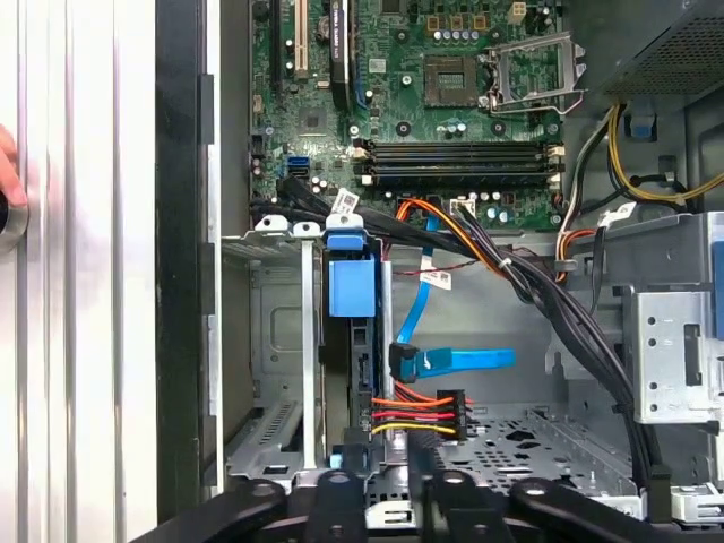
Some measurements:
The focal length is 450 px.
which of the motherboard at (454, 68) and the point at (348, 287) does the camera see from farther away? motherboard
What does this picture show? It shows the inside of an open desktop computer case, with a green circuit board at the top, bundles of cables, metal bays below, and a black gripper at the bottom edge.
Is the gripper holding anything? Nothing that can be seen
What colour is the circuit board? Green
